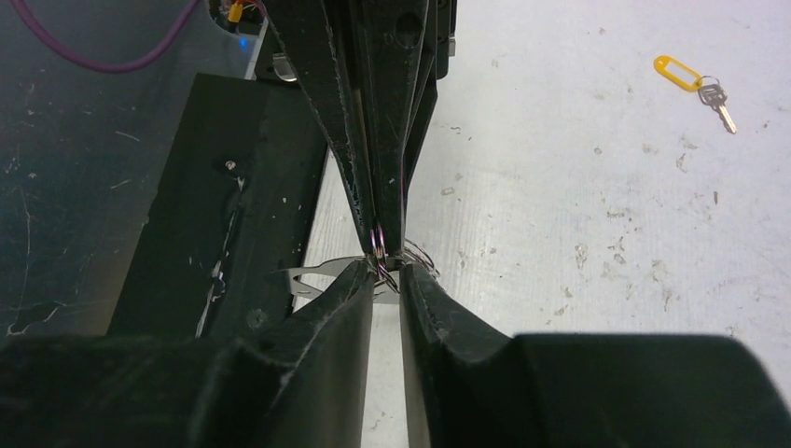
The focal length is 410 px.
Suppose the silver key at (713,93) was the goal and the gripper had been traveling to the left as the camera sees it. Has it overshot or stopped short?
Answer: overshot
To grab the yellow tag at (671,69), should the operator jog the gripper to the right or left, as seen in the camera image?
Answer: right
Is nudging the silver key at (713,93) to the left in the camera frame the way to close the gap between it and the gripper?
Answer: yes
